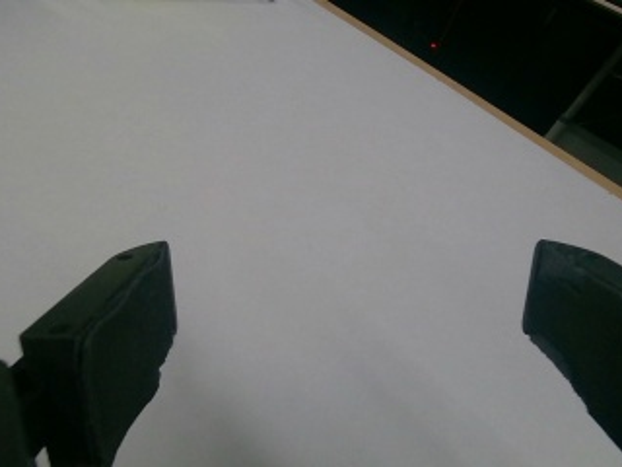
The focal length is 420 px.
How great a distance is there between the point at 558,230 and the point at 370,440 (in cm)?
22.7

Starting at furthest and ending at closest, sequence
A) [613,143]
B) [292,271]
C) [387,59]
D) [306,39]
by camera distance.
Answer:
[613,143] > [387,59] > [306,39] > [292,271]

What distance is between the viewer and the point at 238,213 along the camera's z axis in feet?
0.67

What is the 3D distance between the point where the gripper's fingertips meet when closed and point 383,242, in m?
0.12

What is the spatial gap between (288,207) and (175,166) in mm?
61

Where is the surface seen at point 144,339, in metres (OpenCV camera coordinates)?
(-0.031, 0.020, 0.078)

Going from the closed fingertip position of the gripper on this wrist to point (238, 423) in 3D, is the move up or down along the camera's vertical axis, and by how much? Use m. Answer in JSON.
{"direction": "down", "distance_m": 0.054}

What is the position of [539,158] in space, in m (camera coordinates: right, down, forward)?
(0.207, -0.068, 0.380)

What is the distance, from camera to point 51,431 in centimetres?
6.2

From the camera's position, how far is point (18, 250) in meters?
0.15

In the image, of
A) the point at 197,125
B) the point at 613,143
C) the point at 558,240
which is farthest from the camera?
the point at 613,143

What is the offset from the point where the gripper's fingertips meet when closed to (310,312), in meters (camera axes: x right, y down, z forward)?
(-0.010, 0.026, 0.064)

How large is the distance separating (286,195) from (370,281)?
2.56 inches

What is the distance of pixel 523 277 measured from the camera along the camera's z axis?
243 millimetres

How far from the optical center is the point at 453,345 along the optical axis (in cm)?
18.9

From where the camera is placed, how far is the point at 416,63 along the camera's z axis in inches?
21.36

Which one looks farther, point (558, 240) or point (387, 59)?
point (387, 59)

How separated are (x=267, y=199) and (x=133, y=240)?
7.1 centimetres

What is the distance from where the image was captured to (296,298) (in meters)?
0.18

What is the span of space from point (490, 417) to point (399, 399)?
4.0 centimetres

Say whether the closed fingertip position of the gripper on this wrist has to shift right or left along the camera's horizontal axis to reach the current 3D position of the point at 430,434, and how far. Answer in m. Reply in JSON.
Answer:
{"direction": "right", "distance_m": 0.035}

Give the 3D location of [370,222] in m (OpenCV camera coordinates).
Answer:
(0.033, -0.006, 0.234)

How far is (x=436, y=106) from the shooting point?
0.40 metres

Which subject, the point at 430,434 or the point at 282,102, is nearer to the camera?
the point at 430,434

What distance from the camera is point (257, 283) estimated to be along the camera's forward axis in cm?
17.9

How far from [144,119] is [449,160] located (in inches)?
8.55

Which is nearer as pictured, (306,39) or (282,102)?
(282,102)
